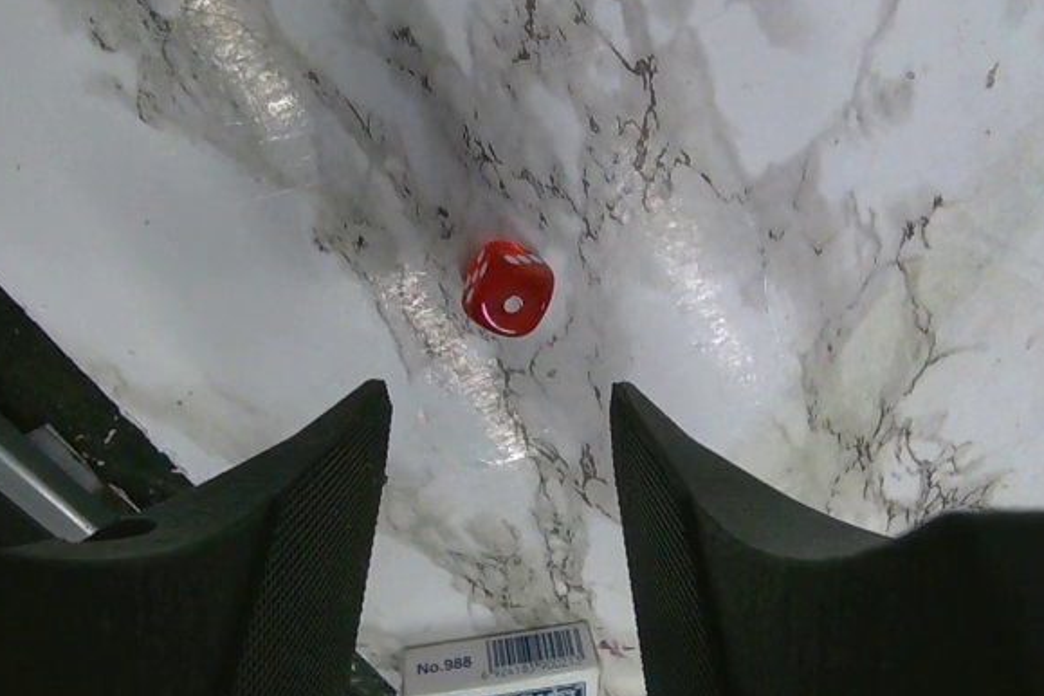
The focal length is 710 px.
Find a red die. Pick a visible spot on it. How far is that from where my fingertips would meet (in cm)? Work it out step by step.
Where the fingertips would meet: at (498, 397), depth ≈ 14.9 cm
Red die: at (511, 280), depth ≈ 16.7 cm
Ahead = object depth - fingertip depth = 16.7 - 14.9 = 1.8 cm
Right of the fingertips ≈ 0.2 cm
Down from the fingertips ≈ -2.5 cm
Straight-line distance = √(ahead² + right² + down²) = √(1.8² + 0.2² + (-2.5)²) = 3.1 cm
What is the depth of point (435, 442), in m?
0.20
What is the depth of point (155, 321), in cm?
17.5
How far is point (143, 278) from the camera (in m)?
0.17
